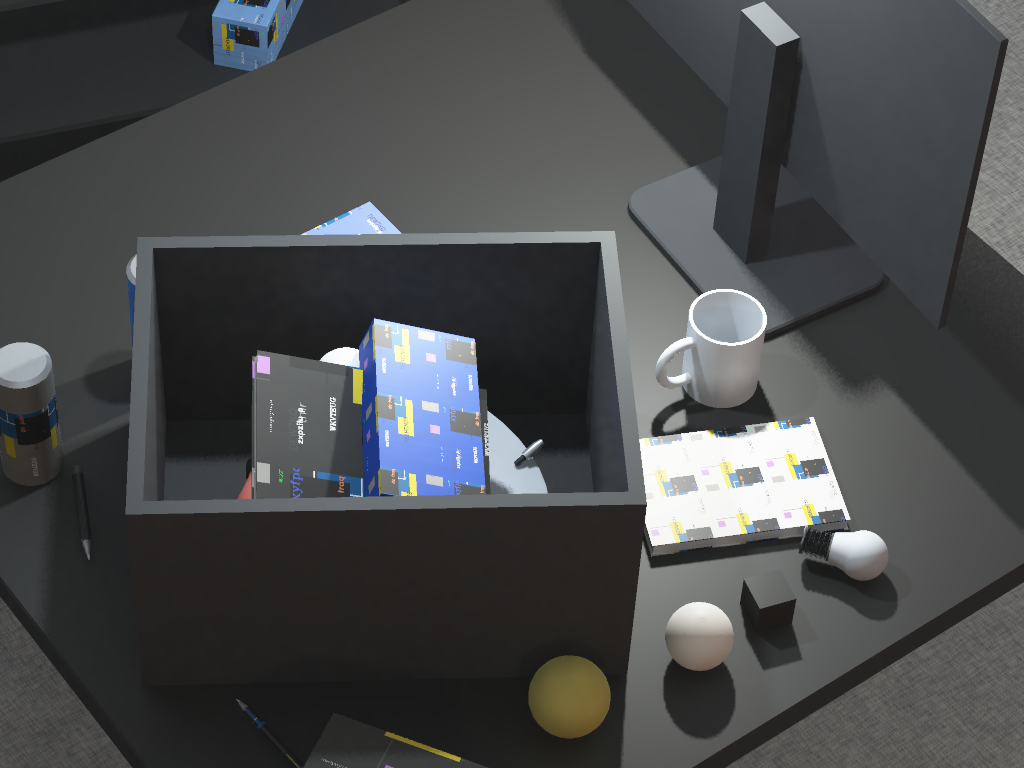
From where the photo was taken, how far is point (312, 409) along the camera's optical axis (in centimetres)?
226.8

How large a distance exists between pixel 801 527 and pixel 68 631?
2.073 feet

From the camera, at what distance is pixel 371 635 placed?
2.279 meters

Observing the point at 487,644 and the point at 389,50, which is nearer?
the point at 487,644

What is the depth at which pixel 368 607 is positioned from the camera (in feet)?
7.388

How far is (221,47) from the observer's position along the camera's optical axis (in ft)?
10.621

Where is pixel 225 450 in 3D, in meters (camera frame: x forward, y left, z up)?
(2.482, 0.252, -0.059)

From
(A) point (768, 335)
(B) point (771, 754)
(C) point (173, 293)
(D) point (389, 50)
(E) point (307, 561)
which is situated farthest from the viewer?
(B) point (771, 754)

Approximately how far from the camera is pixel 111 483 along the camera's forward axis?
96.67 inches

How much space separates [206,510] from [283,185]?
63.0 centimetres

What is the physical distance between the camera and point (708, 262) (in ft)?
8.705

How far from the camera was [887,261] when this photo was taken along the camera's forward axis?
247.6cm

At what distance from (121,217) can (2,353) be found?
338 mm

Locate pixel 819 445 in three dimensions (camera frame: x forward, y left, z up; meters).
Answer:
(2.498, -0.273, -0.055)

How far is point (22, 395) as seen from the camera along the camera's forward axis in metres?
2.358

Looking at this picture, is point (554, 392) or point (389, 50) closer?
point (554, 392)

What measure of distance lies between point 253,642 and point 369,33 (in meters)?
0.822

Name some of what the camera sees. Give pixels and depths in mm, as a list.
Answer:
- mug [719, 349]: 2487 mm
- monitor [844, 133]: 2460 mm
